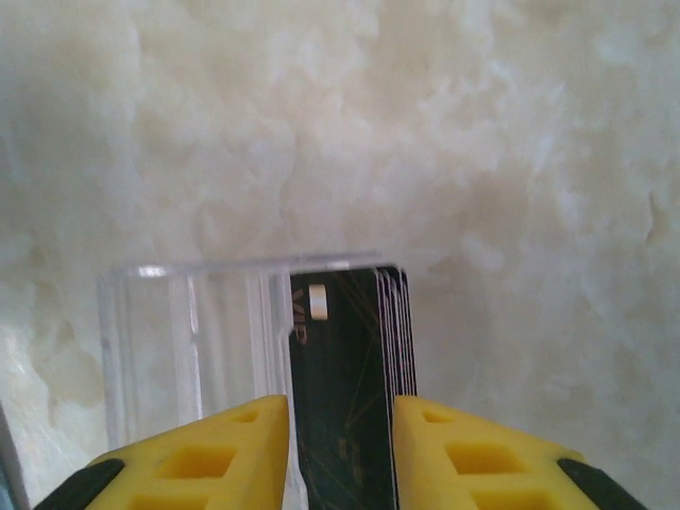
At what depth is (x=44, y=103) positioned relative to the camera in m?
0.188

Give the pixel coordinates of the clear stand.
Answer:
[180,340]

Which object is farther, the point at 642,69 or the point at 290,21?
the point at 642,69

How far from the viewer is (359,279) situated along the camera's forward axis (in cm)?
13.9

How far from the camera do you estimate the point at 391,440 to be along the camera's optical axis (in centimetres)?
13.3

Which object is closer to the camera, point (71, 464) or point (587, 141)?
point (71, 464)

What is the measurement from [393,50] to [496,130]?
2.66 inches

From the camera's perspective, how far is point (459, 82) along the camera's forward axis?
0.711 feet

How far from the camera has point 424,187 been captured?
212 millimetres

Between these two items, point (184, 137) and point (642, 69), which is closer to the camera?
point (184, 137)

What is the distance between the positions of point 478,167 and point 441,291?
0.222ft

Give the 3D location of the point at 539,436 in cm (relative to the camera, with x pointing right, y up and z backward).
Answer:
(10.4, -9.2, -21.7)

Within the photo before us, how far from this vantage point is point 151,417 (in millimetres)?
190

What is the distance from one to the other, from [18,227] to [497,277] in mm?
229

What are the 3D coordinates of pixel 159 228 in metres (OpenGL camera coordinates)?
(-0.084, 0.014, -0.193)

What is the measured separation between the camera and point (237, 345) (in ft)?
0.643

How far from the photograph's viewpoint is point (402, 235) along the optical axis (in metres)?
0.210

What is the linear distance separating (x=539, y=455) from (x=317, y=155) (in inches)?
6.60
